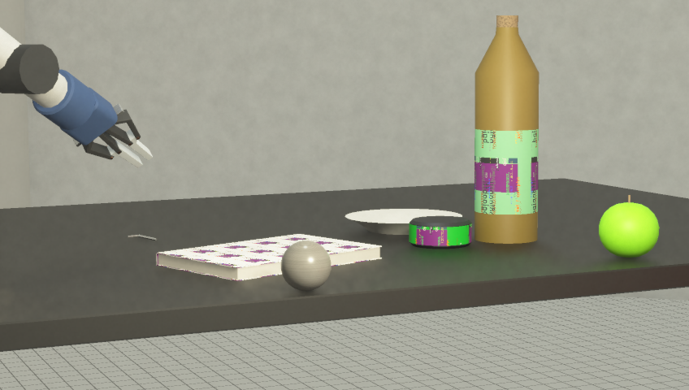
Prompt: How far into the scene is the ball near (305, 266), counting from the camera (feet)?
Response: 5.1 feet, roughly.

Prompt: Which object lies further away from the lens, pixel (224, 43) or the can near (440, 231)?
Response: The farther one is pixel (224, 43).

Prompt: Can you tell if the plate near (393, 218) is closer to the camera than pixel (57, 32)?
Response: Yes.

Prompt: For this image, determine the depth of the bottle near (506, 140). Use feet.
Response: I'd estimate 6.3 feet.

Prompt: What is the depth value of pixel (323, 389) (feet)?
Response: 12.2 feet.

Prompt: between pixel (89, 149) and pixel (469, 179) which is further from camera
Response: My answer is pixel (469, 179).

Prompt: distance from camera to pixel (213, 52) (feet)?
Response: Somewhere near 17.6 feet.

